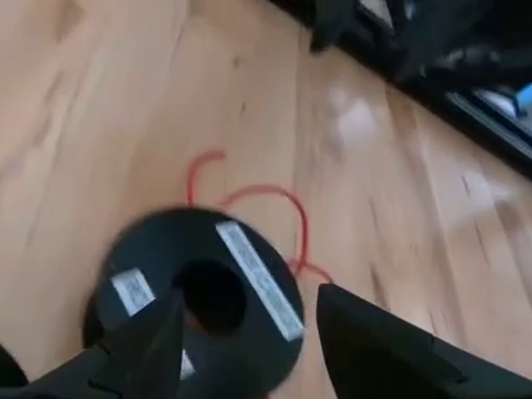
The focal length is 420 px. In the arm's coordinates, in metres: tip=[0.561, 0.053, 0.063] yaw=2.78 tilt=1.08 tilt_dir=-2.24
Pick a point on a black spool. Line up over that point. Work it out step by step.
Black spool: pixel (206, 302)
Where the gripper would land: (215, 331)
Error right in the image ~ 0.004 m
Error up in the image ~ 0.017 m
Image right, in the arm's axes = (cos(yaw), sin(yaw)) = (cos(2.78), sin(2.78)) = (-0.935, 0.354)
Image up, in the arm's axes = (-sin(yaw), cos(yaw)) = (-0.354, -0.935)
Move = error right * image right + error up * image up = 0.004 * (-0.935, 0.354) + 0.017 * (-0.354, -0.935) = (-0.010, -0.014) m
Goal = tip + move = (0.561, 0.053) + (-0.010, -0.014) = (0.551, 0.039) m
Length of the move = sqrt((-0.010)**2 + (-0.014)**2) = 0.017 m
Already lined up (within 0.02 m)? 0.017 < 0.02, so yes
